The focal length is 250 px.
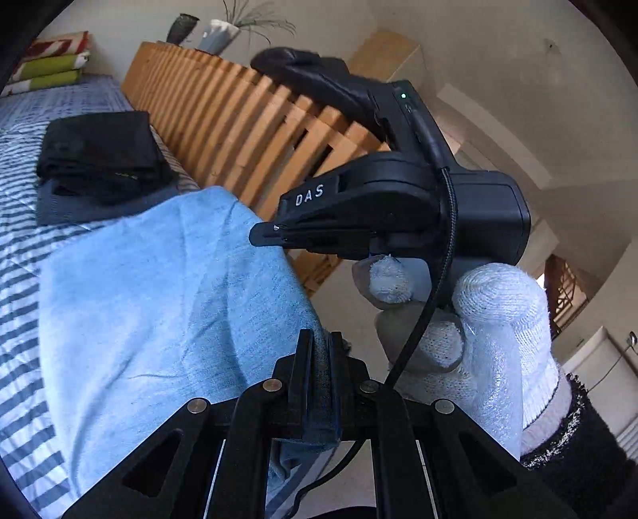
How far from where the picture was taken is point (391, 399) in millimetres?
66

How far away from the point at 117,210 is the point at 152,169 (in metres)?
0.097

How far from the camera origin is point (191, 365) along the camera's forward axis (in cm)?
12.5

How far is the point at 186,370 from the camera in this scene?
0.407ft

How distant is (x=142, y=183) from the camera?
0.316m

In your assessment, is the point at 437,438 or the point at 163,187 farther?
the point at 163,187

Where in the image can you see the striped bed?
(24, 248)

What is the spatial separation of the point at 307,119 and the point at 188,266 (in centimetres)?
28.8

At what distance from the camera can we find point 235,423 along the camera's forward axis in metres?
0.053

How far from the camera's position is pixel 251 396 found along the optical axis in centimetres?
6.7

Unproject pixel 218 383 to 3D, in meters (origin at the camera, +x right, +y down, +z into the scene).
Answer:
(-0.057, 0.063, 0.120)

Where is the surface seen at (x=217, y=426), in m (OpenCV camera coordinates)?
(-0.030, 0.045, 0.057)

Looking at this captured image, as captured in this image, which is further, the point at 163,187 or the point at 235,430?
the point at 163,187

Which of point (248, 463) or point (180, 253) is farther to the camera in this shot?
point (180, 253)

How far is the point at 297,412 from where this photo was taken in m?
0.063

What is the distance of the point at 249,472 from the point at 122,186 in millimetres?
415

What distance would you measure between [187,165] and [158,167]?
12.6 centimetres

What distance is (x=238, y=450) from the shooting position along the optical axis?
44 mm
